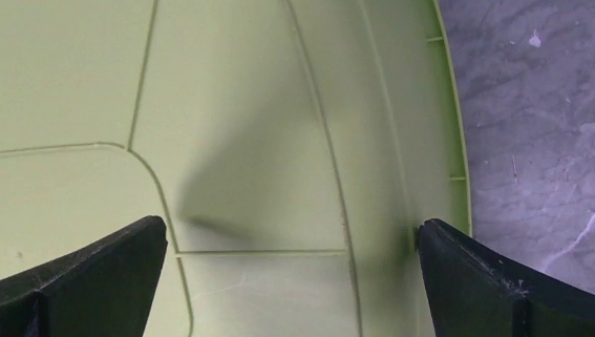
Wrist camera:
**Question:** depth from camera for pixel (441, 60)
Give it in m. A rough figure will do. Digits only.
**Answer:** 0.18

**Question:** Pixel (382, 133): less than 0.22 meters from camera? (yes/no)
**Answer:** yes

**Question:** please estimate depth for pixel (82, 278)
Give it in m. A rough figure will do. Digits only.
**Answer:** 0.10

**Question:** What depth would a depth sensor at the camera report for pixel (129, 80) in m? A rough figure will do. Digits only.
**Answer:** 0.15

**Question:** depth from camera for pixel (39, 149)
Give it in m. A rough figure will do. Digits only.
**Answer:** 0.17

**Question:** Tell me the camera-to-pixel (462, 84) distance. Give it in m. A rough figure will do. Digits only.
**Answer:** 0.19

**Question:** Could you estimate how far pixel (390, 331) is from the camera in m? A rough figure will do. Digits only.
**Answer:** 0.14

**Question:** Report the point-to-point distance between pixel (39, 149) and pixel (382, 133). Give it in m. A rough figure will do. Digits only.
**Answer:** 0.13

